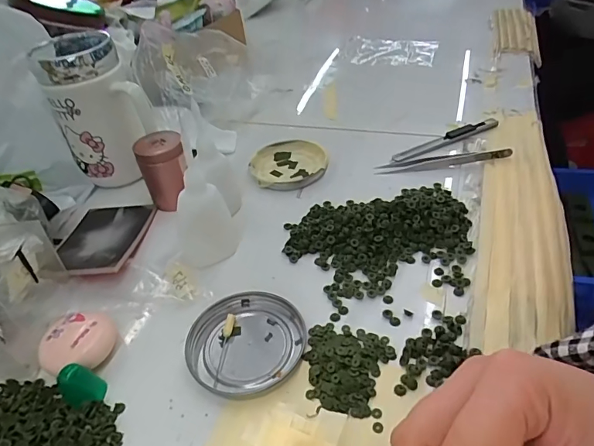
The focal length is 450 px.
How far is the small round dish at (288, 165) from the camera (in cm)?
46.5
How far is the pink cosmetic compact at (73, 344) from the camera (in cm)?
30.4
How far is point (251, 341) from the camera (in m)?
0.298
